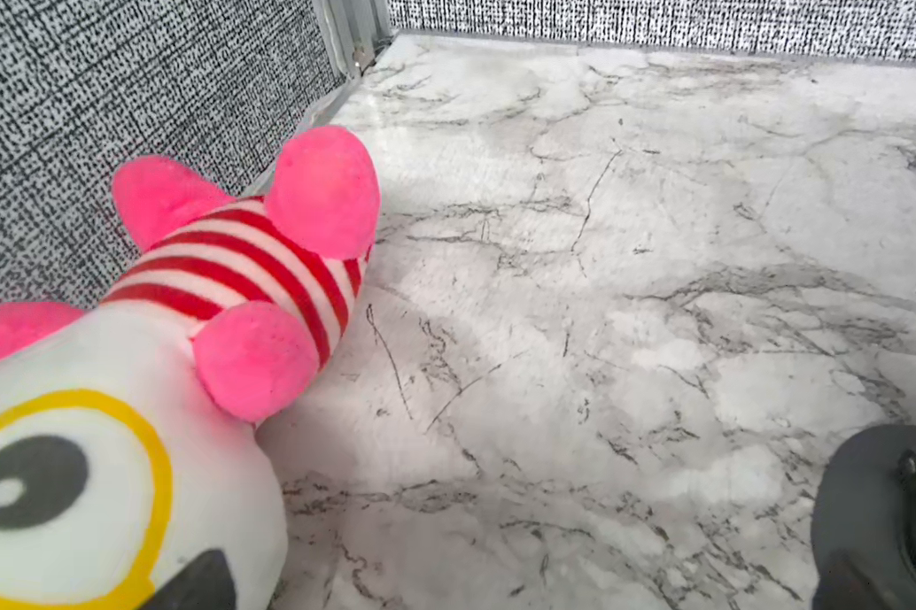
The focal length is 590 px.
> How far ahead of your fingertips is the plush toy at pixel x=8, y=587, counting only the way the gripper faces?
19 millimetres from the fingertips.
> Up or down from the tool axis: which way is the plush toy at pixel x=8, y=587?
Move the gripper down.
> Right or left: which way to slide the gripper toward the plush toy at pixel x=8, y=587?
left
